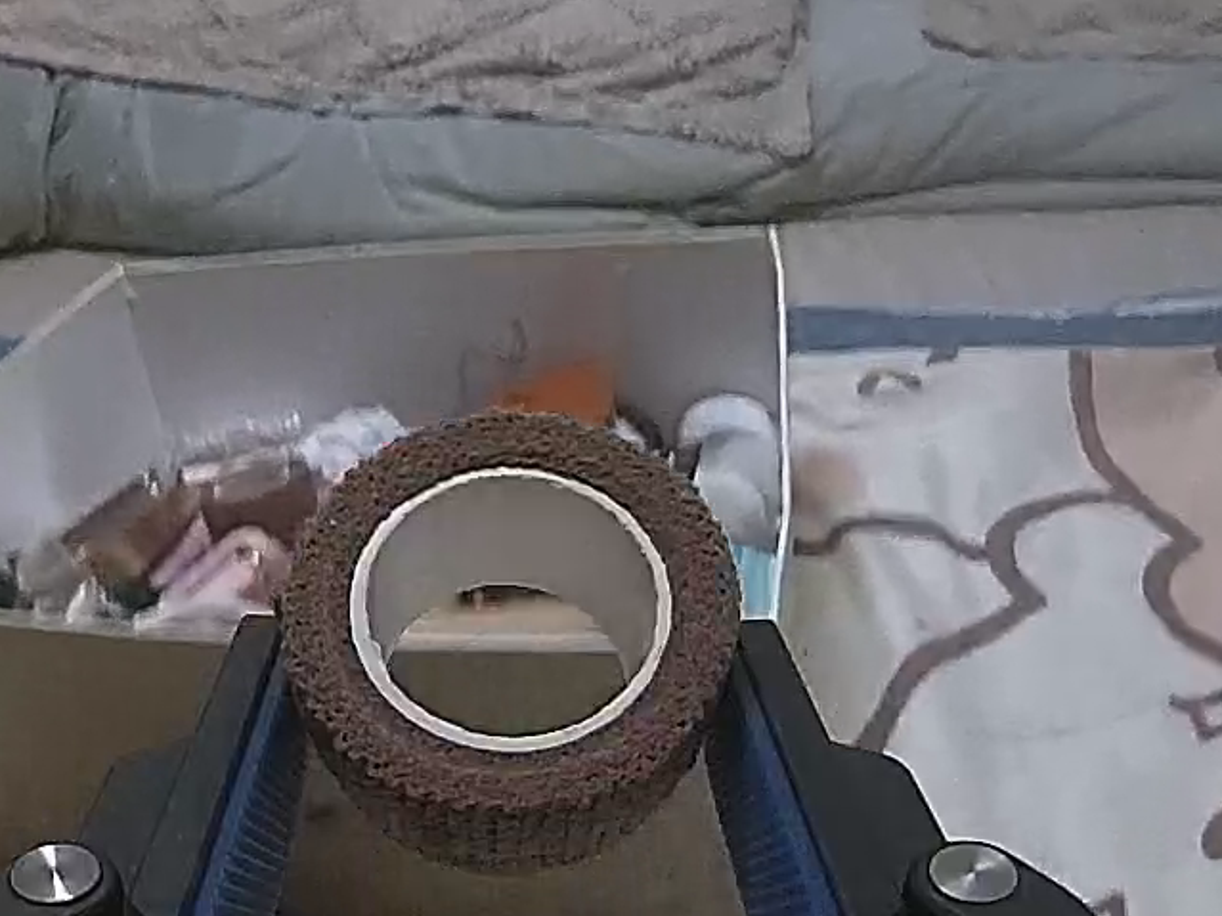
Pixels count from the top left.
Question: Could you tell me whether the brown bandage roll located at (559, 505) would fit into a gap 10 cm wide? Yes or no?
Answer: yes

